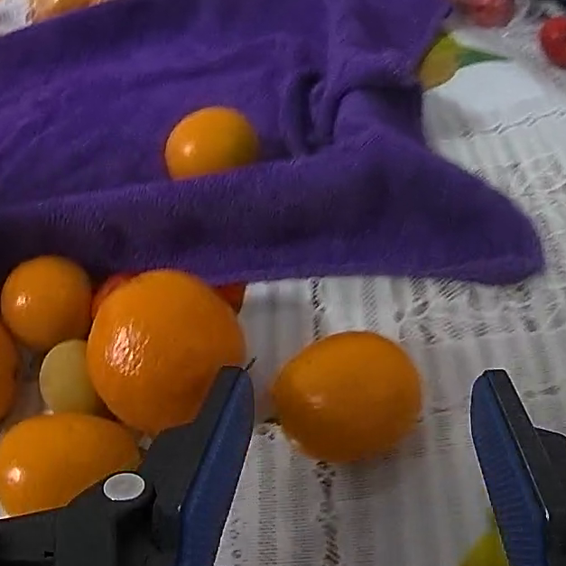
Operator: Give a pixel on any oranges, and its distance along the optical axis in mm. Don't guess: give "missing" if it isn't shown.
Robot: (161, 350), 126mm
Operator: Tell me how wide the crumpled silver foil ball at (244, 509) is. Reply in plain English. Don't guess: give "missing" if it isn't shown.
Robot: missing
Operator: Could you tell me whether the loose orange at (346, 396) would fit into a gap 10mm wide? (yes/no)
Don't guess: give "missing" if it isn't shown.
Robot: no
